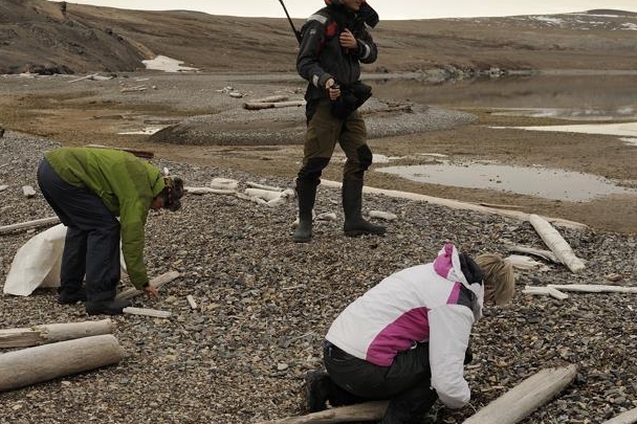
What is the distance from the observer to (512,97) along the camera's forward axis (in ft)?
158

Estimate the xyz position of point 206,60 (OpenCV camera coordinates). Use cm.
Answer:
(-996, -1356, 7774)

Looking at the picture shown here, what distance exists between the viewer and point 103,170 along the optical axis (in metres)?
8.29

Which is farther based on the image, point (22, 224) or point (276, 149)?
point (276, 149)

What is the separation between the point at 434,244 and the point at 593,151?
53.3 ft

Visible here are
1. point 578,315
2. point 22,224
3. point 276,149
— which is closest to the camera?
point 578,315

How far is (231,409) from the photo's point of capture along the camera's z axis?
22.5ft

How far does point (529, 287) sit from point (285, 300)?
241 cm

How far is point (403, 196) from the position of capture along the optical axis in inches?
526

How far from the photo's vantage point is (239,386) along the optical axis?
727 cm

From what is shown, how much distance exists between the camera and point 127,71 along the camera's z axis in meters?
64.3

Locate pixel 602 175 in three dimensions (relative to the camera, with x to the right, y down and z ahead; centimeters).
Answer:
(648, -83, 2077)

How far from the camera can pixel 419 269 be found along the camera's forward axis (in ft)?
19.6

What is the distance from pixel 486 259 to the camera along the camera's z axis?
605cm

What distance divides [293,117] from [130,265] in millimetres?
20213

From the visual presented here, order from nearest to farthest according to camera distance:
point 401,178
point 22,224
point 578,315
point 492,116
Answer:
point 578,315, point 22,224, point 401,178, point 492,116

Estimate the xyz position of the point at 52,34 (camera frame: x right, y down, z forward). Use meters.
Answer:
(-19.05, -12.81, 61.61)

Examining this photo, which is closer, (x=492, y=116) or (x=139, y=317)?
(x=139, y=317)

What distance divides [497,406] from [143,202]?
151 inches

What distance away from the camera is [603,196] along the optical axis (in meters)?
17.9

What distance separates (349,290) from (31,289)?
137 inches

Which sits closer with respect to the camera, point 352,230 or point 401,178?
point 352,230

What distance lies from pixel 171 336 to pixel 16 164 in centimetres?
932
